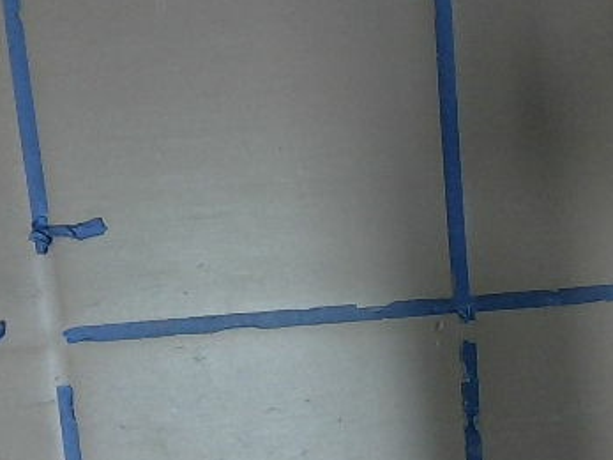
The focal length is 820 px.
(1) Depth reading at pixel <575, 379>?
Solution: approx. 47.1 cm
(2) Based on this photo, what's the distance between pixel <89, 329> and pixel <520, 50>?
Solution: approx. 29.5 cm
(3) What distance separates pixel <520, 50> from the camera?
Solution: approx. 45.1 cm
(4) Tell me how far into the scene pixel <89, 329> sits, measured from the camera.
Solution: approx. 48.6 cm
(5) If you stretched a string from pixel <290, 427> straight to pixel <575, 379>, how long would it be?
Solution: approx. 17.0 cm
(6) Could you estimate how far pixel <355, 252> is from the camera?
Solution: approx. 47.1 cm
(7) From the camera, how far is pixel <80, 335>?
Solution: approx. 48.7 cm
